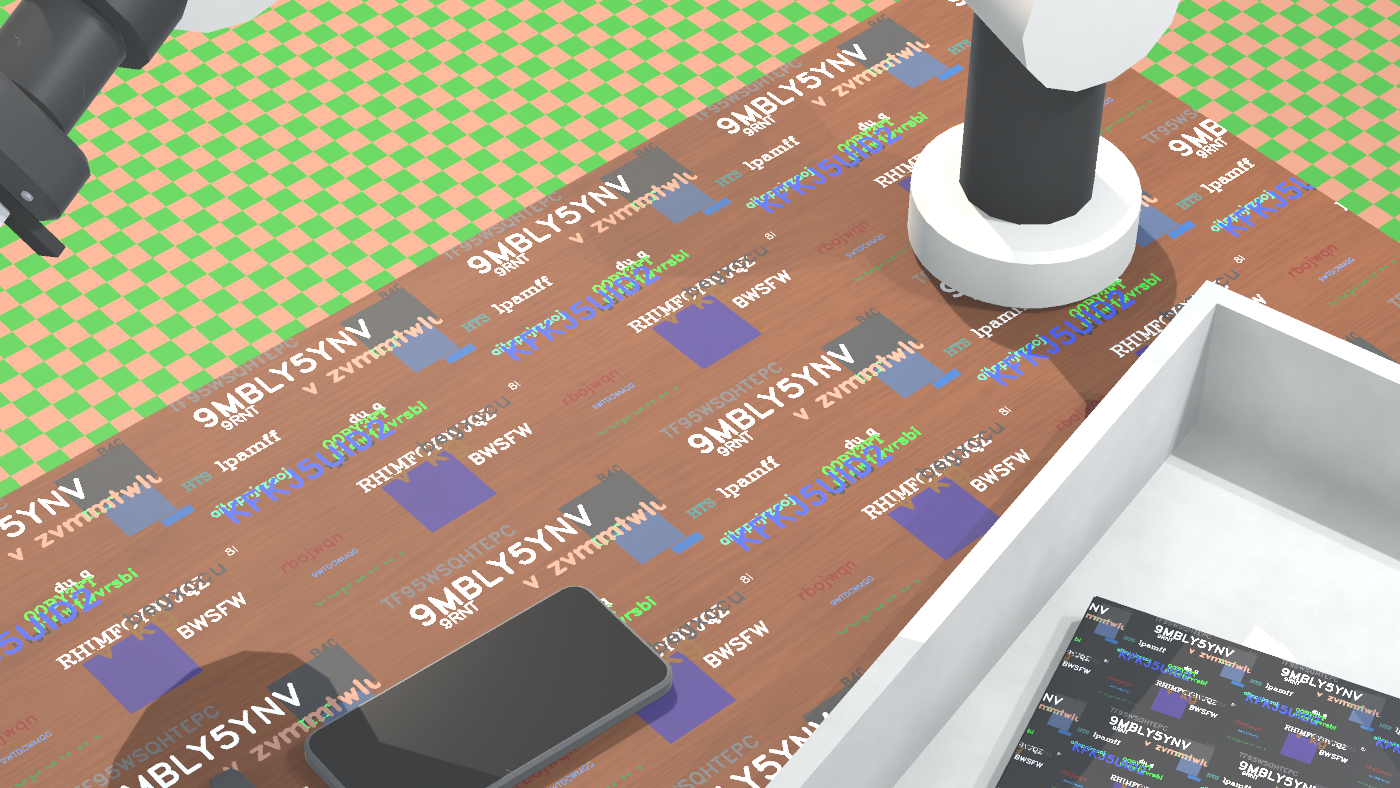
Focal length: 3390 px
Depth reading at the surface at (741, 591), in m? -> 1.43
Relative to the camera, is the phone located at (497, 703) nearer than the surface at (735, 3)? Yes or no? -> yes
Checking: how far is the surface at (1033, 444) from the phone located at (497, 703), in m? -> 0.28
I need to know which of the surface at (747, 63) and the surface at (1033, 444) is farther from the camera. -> surface at (747, 63)
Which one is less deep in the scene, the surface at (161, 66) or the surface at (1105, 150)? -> surface at (1105, 150)
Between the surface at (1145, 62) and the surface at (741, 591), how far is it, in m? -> 1.33
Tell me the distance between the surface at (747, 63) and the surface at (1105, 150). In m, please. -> 1.09
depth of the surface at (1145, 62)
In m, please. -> 2.67
